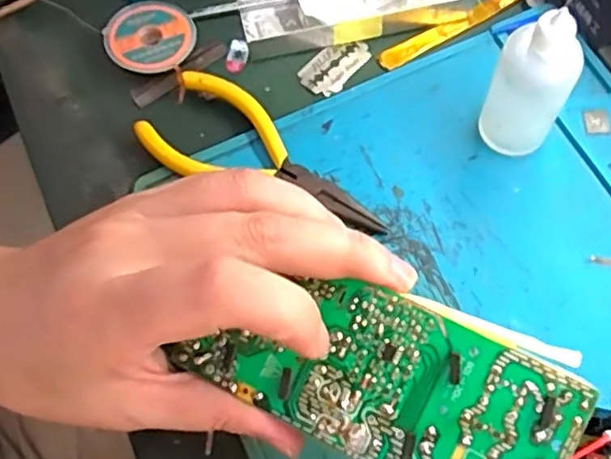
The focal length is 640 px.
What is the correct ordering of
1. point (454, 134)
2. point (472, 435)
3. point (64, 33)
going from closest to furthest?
point (472, 435), point (454, 134), point (64, 33)

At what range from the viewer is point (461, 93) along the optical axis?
331 millimetres

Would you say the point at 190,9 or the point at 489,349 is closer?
the point at 489,349

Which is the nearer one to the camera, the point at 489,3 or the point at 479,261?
the point at 479,261

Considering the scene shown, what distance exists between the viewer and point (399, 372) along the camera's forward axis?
209 millimetres

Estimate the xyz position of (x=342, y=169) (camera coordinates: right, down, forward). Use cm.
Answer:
(1.9, -3.0, 31.9)

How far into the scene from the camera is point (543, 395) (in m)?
0.198

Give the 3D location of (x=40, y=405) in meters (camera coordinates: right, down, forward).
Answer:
(-0.087, 0.059, 0.220)

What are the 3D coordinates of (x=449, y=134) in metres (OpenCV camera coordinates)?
(0.074, -0.049, 0.323)

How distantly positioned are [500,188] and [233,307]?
0.598ft

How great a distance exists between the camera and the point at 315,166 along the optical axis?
32.1cm

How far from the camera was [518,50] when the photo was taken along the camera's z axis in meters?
0.267

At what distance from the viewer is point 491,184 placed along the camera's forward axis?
0.312m

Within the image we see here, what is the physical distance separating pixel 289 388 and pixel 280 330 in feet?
0.139

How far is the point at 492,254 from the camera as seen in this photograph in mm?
296

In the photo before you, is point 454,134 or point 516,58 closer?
point 516,58

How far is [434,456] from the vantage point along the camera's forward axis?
8.05 inches

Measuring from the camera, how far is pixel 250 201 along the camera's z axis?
210mm

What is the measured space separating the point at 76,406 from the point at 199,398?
0.131 feet

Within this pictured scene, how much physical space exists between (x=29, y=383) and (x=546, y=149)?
25.2 cm

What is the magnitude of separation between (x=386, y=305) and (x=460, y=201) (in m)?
0.115

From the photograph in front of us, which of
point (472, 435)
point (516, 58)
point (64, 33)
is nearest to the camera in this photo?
point (472, 435)

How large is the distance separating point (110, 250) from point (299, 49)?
0.187 metres
